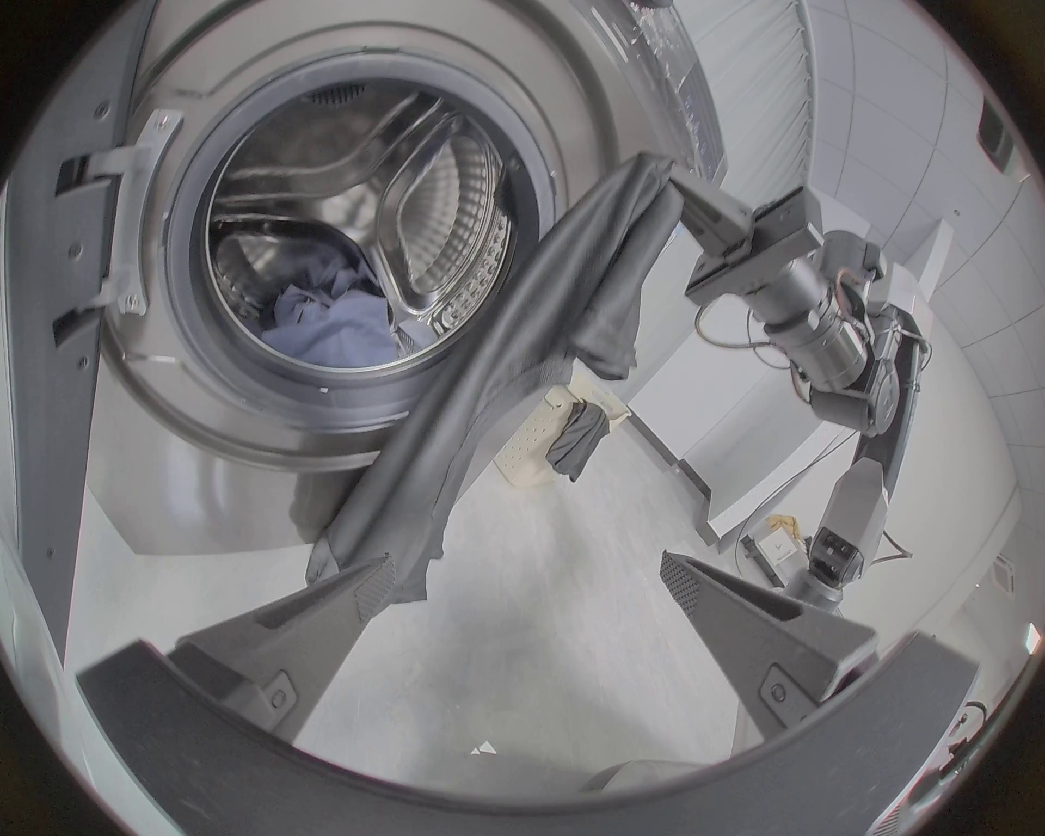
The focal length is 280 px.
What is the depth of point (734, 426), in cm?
205.0
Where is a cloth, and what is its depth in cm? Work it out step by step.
Location: (571, 451)
Opposite edges: (556, 472), (598, 406)
Size in pixels = √((598 - 556)² + (472 - 406)²) = 78 px
Actual size ≈ 20.2 cm
Depth = focal length · actual size / size in pixels = 280 · 20.2 / 78 = 72.5 cm
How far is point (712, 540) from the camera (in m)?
1.495
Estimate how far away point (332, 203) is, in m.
0.297
